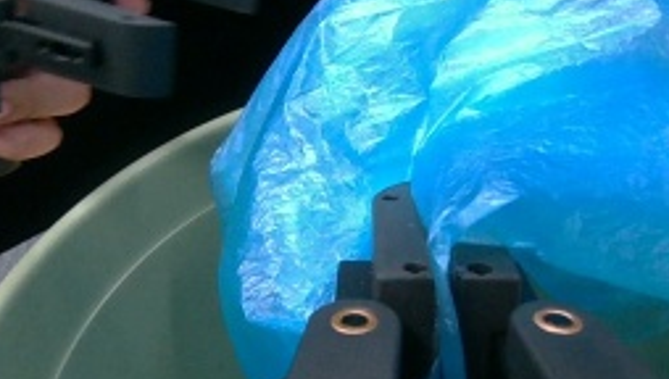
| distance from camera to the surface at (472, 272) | 85 mm |
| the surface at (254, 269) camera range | 127 mm |
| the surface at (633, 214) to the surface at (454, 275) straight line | 44 mm |
